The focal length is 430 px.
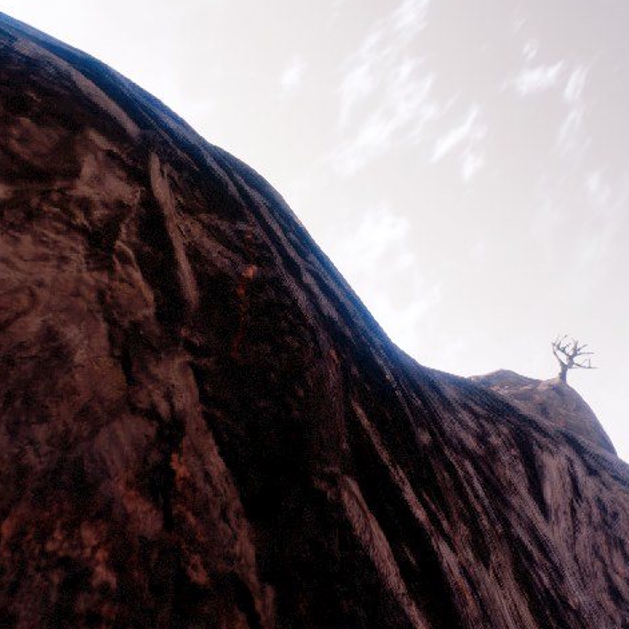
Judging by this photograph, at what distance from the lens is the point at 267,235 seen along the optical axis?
66.5 inches

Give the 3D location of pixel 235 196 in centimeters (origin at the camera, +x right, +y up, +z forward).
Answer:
(-30, 44, 163)

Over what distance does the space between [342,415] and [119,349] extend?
72 cm

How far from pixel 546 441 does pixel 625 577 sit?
11.1 feet

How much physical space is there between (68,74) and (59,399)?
0.92m

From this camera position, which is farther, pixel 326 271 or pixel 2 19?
pixel 326 271

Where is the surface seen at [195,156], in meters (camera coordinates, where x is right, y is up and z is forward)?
(-0.41, 0.55, 1.50)

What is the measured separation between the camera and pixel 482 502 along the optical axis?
2890 millimetres

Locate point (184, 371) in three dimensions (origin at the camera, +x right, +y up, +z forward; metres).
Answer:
(-0.26, -0.11, 0.84)

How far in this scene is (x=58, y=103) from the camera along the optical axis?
3.21 ft

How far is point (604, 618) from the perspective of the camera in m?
7.70

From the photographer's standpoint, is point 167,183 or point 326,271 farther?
point 326,271

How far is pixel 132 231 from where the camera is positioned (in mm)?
924

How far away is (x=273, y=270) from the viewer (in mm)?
1433

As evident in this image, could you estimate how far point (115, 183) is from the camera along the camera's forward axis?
38.0 inches

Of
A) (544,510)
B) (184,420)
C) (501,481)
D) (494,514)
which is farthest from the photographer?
(544,510)

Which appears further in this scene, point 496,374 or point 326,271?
point 496,374

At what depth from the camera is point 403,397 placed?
2.27 meters

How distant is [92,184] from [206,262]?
1.02 feet

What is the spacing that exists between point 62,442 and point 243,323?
0.55 m

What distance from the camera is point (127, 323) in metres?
0.78

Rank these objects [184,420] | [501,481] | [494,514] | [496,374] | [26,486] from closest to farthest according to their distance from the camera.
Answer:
[26,486] < [184,420] < [494,514] < [501,481] < [496,374]

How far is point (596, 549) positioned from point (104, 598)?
38.5ft
